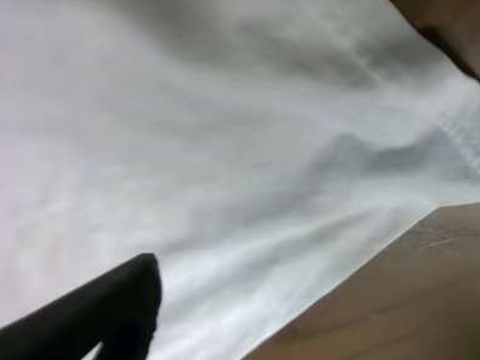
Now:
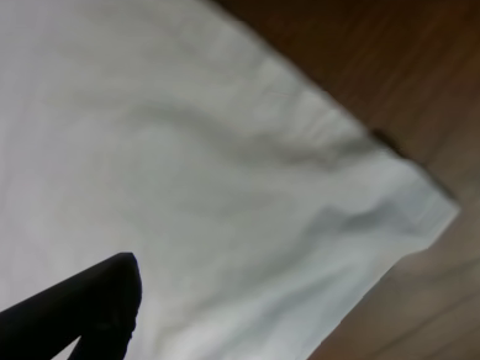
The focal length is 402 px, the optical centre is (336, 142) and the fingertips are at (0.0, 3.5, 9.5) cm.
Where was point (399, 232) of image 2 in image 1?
[442, 176]
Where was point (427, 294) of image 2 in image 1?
[463, 251]
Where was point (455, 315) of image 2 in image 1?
out of view
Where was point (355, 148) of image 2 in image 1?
[397, 55]
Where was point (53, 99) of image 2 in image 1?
out of view
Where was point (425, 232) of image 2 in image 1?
out of view
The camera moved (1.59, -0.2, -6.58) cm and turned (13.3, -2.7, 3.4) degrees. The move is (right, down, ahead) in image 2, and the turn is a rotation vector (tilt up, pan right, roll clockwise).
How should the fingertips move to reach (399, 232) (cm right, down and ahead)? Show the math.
Same point in image 1: (442, 176)
Lens distortion: small
Without the rotation = (442, 176) rotated by (-13.3, 2.7, -3.4) degrees = (473, 267)
Shift in x = 473 - 399 = 74 px
Pixels from centre = 473 - 336 = 137 px
Depth = (focal length * move right - pixels from centre * move ahead) / shift = (402 * 1.59 - 137 * (-6.58)) / 74 = (639.18 - (-901.46)) / 74 = 1540.64 / 74 = 20.8 cm
Right of the camera = (x - centre x) * depth / focal length = (399 - 336) * 20.8 / 402 = 3.3 cm
Down from the camera = (y - centre y) * depth / focal length = (232 - 142) * 20.8 / 402 = 4.7 cm
From the fingertips = (right, down, depth) - fingertips = (3.3, 4.7, 20.8) - (0.0, 3.5, 9.5) = (3.3, 1.2, 11.3) cm
Between the fingers? no
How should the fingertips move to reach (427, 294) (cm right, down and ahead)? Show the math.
Same point in image 1: (463, 251)
Lens distortion: small
Without the rotation = (463, 251) rotated by (-13.3, 2.7, -3.4) degrees = (508, 353)
Shift in x = 508 - 427 = 81 px
Pixels from centre = 508 - 336 = 172 px
Depth = (focal length * move right - pixels from centre * move ahead) / shift = (402 * 1.59 - 172 * (-6.58)) / 81 = (639.18 - (-1131.76)) / 81 = 1770.94 / 81 = 21.9 cm
Right of the camera = (x - centre x) * depth / focal length = (427 - 336) * 21.9 / 402 = 5.0 cm
Down from the camera = (y - centre y) * depth / focal length = (294 - 142) * 21.9 / 402 = 8.3 cm
From the fingertips = (right, down, depth) - fingertips = (5.0, 8.3, 21.9) - (0.0, 3.5, 9.5) = (5.0, 4.8, 12.4) cm
Between the fingers? no
